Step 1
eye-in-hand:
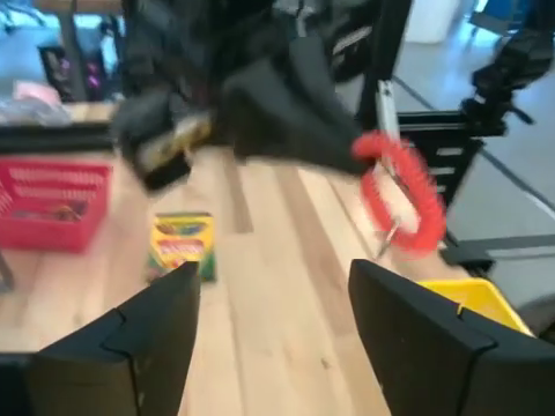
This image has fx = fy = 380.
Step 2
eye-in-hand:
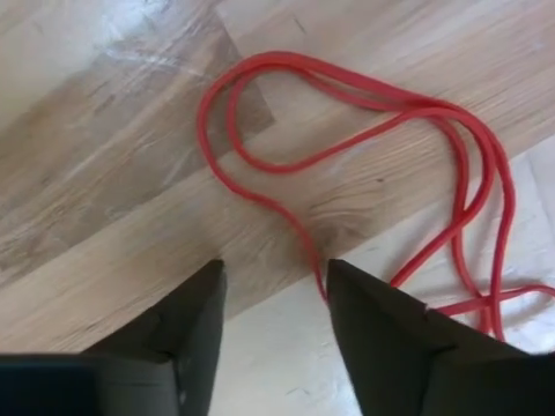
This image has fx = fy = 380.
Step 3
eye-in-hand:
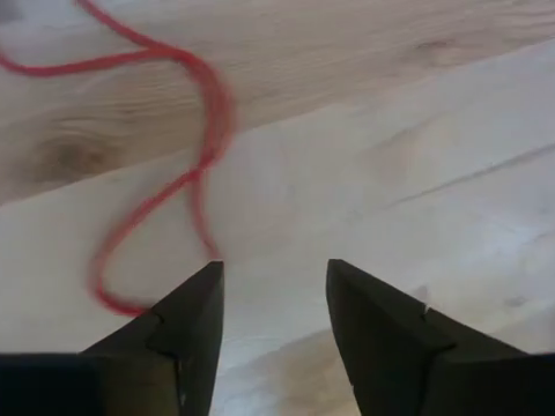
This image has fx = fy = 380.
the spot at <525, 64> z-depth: 0.158 meters
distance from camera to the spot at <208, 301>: 0.077 meters
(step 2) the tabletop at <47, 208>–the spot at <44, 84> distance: 0.030 meters
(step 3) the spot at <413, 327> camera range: 0.068 meters
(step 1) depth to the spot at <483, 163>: 2.412 meters
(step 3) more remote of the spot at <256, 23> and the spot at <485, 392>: the spot at <256, 23>
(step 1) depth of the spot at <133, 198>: 0.498 meters
